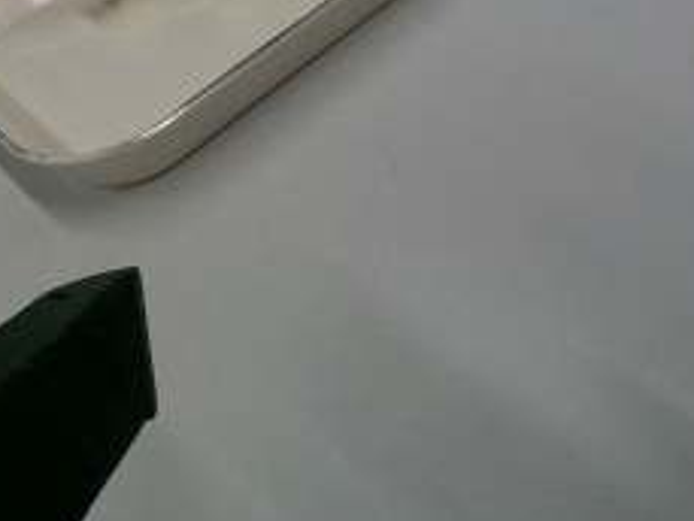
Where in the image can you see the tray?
(268, 37)

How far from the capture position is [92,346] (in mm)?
82

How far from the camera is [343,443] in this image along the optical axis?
0.129 meters

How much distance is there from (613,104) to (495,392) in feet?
0.280

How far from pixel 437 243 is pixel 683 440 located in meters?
0.065

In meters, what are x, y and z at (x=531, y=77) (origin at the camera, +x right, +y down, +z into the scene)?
(0.051, -0.050, 0.176)

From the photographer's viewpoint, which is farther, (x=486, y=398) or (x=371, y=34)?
(x=371, y=34)

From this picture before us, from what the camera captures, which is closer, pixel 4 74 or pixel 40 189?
pixel 40 189

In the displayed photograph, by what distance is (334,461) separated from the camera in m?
0.127

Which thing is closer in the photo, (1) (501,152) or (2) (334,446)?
(2) (334,446)

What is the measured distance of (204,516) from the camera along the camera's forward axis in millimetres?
127

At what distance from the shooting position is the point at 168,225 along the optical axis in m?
0.172

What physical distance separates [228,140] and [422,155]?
56 millimetres

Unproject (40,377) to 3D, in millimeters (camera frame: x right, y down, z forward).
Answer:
(-31, 12, 71)

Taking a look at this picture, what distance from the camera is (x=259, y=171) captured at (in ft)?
0.580

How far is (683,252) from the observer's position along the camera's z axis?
0.446 ft

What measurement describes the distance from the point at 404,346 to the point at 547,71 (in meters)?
0.090

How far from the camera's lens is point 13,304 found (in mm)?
168
